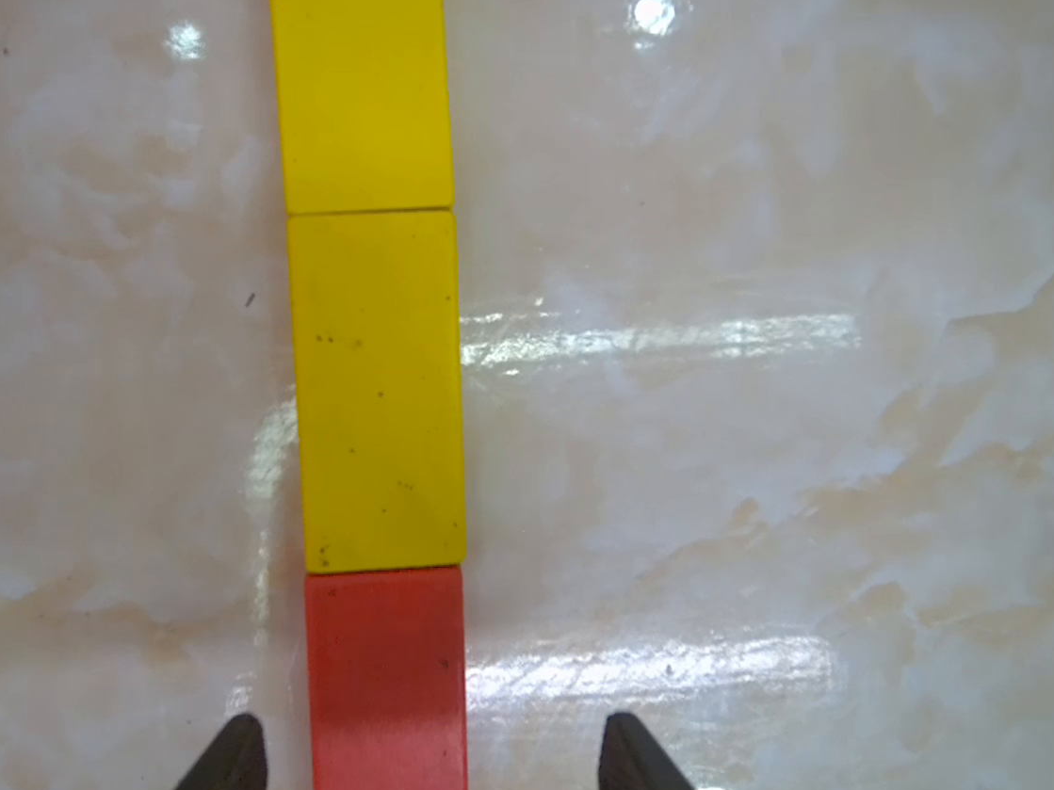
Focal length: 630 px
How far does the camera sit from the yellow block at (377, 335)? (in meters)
0.113 meters

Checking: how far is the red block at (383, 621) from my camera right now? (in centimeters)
11.7 centimeters

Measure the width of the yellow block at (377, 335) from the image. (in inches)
1.1 inches

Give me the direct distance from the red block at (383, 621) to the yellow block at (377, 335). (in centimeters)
4.9 centimeters

